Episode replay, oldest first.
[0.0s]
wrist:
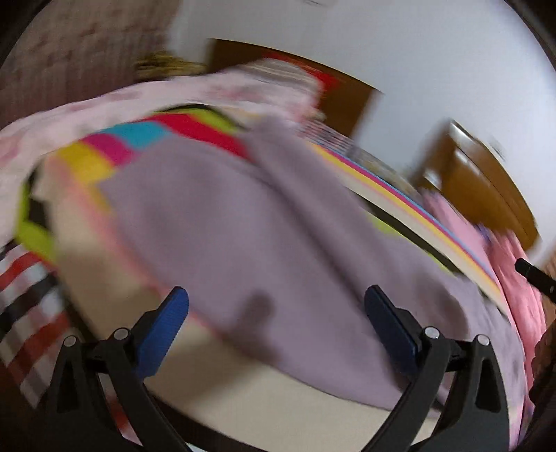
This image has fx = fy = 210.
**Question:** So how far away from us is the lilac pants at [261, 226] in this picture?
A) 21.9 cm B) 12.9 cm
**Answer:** A

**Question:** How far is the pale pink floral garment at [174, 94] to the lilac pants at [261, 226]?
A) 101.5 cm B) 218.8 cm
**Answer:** A

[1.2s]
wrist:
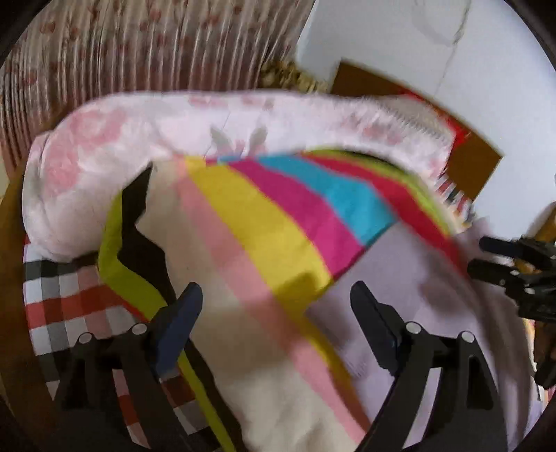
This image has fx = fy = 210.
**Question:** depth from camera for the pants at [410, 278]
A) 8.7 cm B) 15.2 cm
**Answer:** B

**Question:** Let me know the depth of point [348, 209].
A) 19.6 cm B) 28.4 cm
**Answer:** A

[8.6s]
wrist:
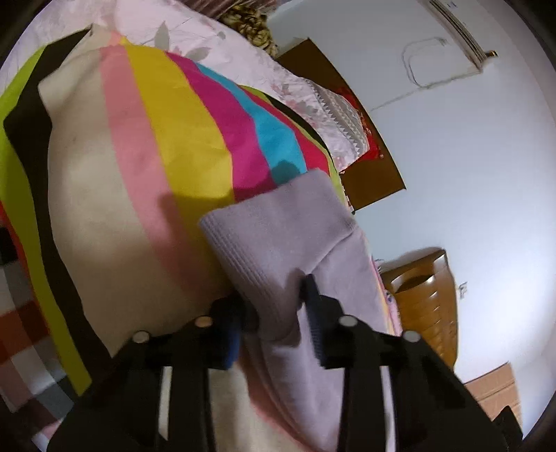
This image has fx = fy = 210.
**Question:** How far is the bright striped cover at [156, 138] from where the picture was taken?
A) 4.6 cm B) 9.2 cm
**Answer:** B

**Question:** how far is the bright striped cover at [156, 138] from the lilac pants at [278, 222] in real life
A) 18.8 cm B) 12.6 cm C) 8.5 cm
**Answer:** C

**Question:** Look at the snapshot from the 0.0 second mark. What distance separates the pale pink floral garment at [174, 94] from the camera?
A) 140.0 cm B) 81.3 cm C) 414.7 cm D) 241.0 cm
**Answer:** B

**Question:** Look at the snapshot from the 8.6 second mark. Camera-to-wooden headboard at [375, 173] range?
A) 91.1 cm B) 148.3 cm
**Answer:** B

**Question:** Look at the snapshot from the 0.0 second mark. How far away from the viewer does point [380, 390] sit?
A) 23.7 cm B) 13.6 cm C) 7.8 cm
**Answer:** B

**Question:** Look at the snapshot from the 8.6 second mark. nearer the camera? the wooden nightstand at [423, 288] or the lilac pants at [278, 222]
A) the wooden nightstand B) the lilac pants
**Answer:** B

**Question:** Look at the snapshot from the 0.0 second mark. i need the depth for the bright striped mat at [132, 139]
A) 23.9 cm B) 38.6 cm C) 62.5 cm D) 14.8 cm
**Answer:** A

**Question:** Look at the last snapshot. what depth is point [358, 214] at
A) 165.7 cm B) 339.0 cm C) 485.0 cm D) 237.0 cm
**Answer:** A

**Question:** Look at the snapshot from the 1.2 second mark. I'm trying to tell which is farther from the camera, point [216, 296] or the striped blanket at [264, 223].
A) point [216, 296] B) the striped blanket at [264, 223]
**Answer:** B

